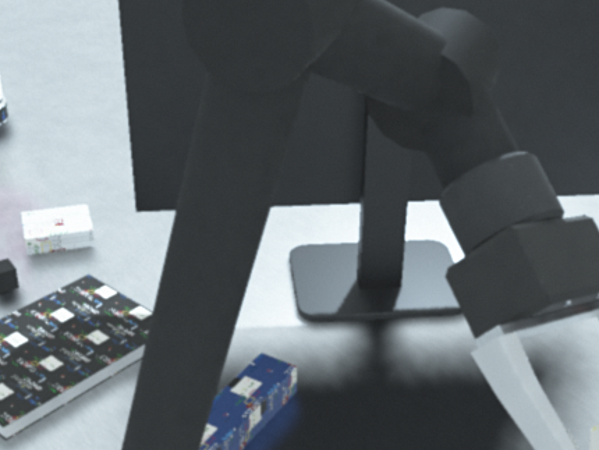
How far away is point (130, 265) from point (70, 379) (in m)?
0.26

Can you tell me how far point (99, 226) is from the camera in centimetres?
145.7

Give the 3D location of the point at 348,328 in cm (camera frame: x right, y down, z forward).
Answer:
(6.1, 12.6, 125.8)

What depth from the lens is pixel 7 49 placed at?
202.0cm

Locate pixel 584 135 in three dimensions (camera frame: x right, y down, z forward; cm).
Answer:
(35.1, -11.0, 125.9)

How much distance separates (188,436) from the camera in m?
0.65

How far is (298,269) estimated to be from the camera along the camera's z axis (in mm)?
1350

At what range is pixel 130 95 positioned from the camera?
117.6cm

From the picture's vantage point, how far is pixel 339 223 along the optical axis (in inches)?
57.94

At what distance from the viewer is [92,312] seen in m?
1.25

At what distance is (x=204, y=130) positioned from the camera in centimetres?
52.2

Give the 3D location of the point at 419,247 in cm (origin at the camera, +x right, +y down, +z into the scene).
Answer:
(16.5, 3.0, 140.1)

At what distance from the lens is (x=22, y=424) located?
43.16 inches

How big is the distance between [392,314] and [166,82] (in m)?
0.39
